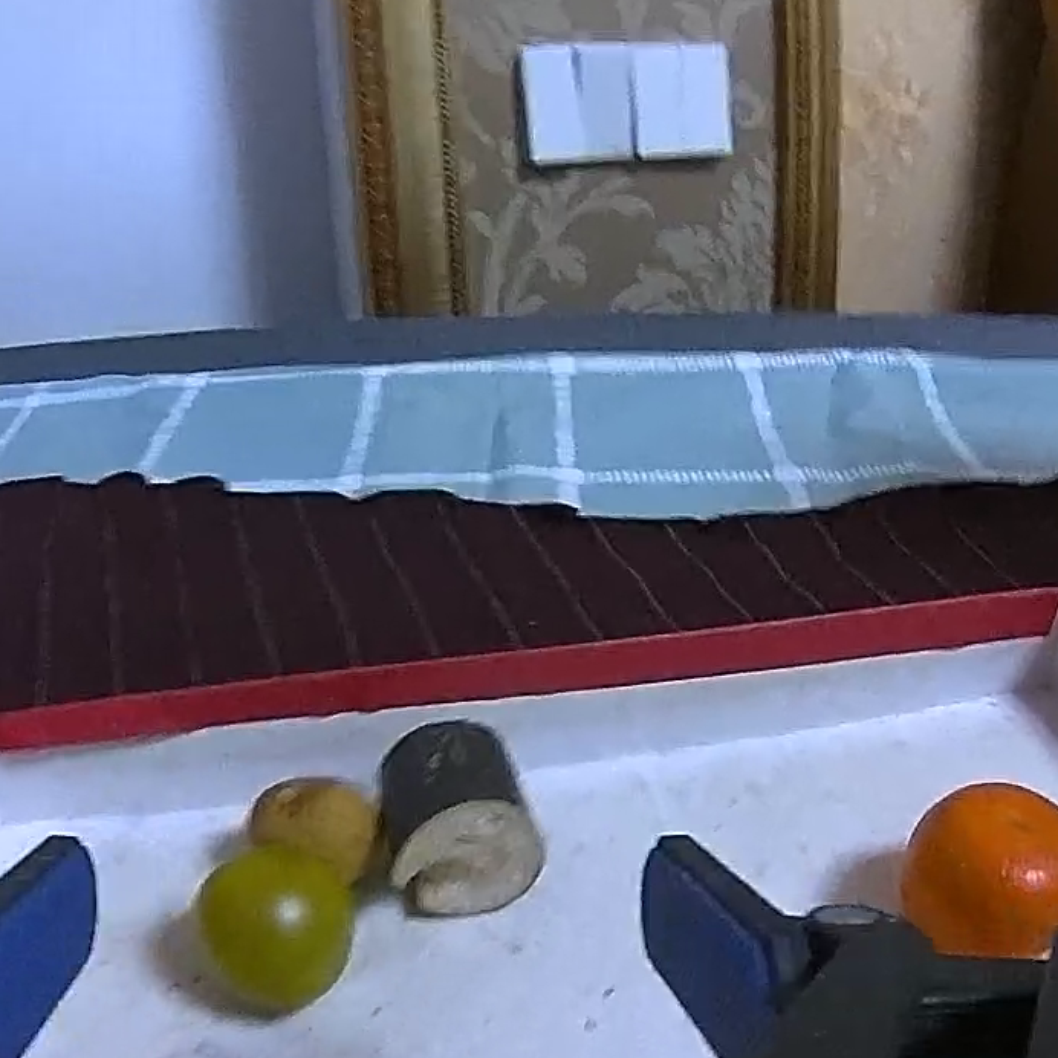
Prompt: Counting pixel columns from the left edge, does the orange seen at 997,864 come after the middle column? Return JSON.
Response: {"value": "yes"}

Prompt: In a frame centered on the green fruit seen at 275,913 with image x pointing right, is the x coordinate of the orange seen at 997,864 positive or negative? Return JSON.
Response: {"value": "positive"}

Prompt: To drop the green fruit seen at 275,913 out of the shot soonest, which way should the camera pan, right or left? Return JSON.
Response: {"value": "right"}

